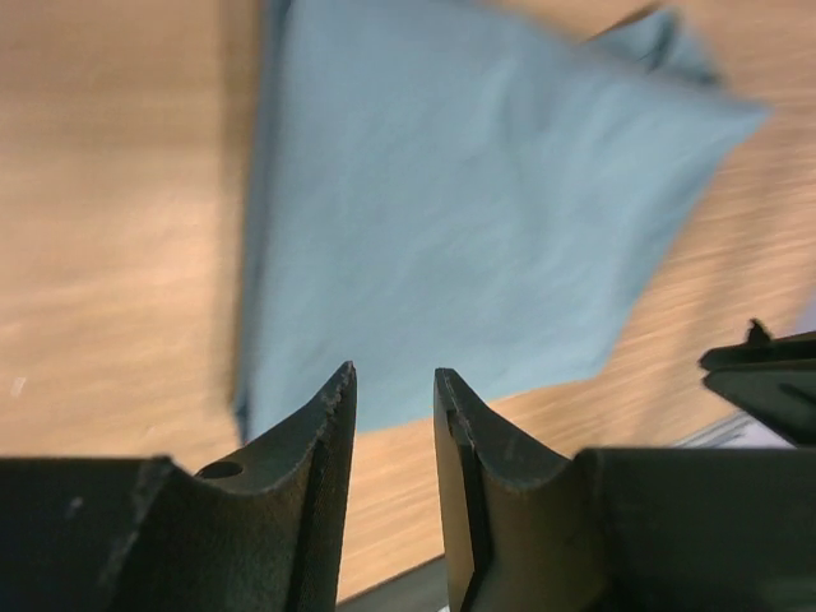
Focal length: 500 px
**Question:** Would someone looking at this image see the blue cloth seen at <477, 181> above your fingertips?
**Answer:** yes

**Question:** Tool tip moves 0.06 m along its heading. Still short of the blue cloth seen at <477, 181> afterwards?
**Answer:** yes

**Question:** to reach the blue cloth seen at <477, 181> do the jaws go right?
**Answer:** yes

